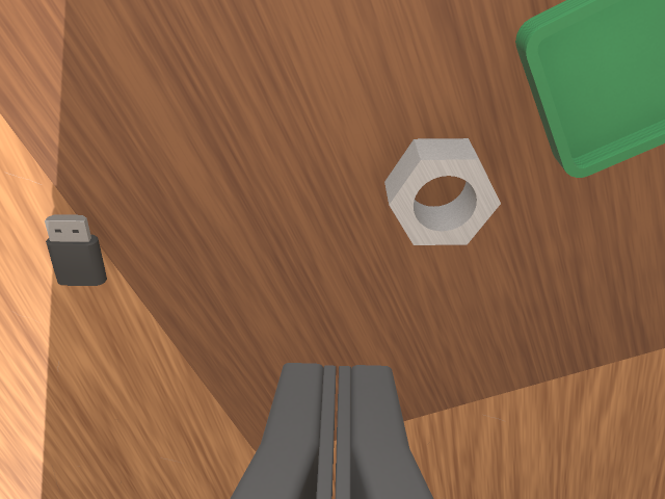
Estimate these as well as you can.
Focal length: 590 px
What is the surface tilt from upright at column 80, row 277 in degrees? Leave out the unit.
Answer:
90
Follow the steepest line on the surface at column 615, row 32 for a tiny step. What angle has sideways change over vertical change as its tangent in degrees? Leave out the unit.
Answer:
90
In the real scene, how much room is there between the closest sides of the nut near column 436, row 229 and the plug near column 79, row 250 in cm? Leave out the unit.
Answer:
10.7
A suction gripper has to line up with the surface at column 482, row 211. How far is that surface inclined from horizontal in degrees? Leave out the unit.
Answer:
0
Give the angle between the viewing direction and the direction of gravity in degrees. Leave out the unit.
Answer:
34
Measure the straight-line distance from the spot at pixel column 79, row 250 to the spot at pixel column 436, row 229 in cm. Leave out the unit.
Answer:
12.8
